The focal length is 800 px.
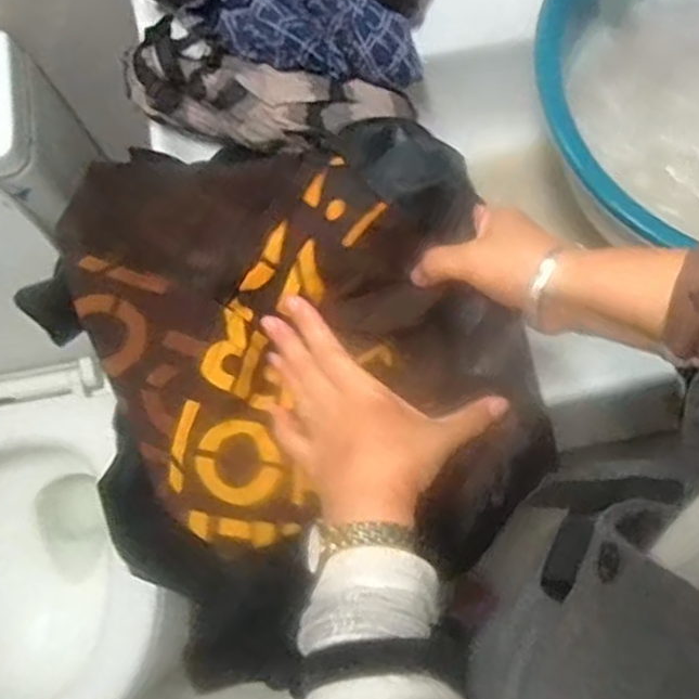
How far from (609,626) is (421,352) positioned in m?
0.293

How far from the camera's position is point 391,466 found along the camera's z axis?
18.83 inches

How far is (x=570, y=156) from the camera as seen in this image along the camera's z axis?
59.6cm

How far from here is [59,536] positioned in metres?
1.217

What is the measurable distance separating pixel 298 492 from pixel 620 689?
1.098 feet

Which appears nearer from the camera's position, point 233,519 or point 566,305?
point 566,305

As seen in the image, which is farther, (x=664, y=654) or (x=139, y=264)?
(x=139, y=264)

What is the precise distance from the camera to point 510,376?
54.7cm

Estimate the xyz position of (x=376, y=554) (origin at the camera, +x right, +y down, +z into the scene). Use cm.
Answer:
(1.6, 11.3, 43.8)

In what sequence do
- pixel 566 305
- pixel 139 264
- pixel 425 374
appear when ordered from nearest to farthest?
pixel 566 305 < pixel 425 374 < pixel 139 264

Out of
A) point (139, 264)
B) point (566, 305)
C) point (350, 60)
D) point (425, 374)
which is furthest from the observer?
point (350, 60)

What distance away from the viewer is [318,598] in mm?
445

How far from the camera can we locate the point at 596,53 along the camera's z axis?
73.9 centimetres

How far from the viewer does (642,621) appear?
0.255 metres

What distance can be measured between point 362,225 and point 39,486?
34.10 inches

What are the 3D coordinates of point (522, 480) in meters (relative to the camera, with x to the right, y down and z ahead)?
(0.127, 0.095, 0.566)

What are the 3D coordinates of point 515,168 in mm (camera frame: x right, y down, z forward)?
(174, -187, 819)

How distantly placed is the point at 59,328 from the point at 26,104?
1.059 ft

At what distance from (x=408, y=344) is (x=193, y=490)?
18.1cm

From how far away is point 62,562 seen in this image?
1.210m

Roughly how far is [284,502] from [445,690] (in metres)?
0.196

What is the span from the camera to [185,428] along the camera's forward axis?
1.834 feet

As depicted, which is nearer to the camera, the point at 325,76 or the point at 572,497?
the point at 572,497
